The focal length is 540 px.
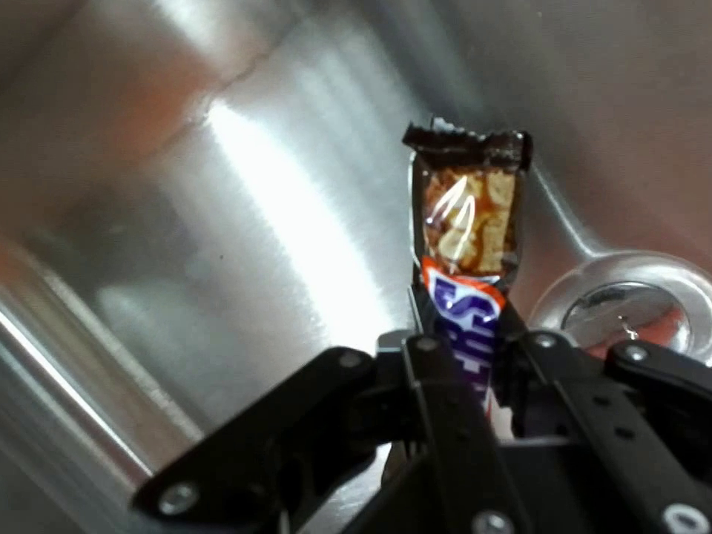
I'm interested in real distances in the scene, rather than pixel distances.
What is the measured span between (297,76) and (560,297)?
0.383 feet

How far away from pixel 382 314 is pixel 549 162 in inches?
3.11

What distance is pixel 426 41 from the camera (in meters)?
0.17

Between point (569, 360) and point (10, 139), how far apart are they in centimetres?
18.1

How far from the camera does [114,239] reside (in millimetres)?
201

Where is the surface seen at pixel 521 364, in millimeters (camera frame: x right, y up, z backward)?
(37, -22, -122)

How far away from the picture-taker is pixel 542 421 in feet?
0.35

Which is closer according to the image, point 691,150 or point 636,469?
point 636,469

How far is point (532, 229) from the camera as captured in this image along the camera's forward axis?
18.4 cm

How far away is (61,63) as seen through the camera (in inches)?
6.78

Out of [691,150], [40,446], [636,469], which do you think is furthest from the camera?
[40,446]

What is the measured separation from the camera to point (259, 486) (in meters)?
0.09

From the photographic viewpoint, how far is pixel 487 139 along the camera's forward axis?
14.1 cm

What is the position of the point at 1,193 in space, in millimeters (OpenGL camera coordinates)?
(-120, 25, -185)

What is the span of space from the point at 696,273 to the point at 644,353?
3.18 inches

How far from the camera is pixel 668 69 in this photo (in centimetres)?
15.8

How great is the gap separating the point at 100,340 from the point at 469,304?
145 millimetres

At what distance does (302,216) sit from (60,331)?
0.10 metres

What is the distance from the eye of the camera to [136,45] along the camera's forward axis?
0.571ft

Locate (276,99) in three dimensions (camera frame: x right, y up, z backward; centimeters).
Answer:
(-2.6, 5.5, -18.0)

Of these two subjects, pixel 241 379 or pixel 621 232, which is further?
pixel 241 379

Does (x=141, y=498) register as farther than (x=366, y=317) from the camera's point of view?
No

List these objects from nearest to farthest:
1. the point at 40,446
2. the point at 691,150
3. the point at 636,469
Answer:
the point at 636,469
the point at 691,150
the point at 40,446
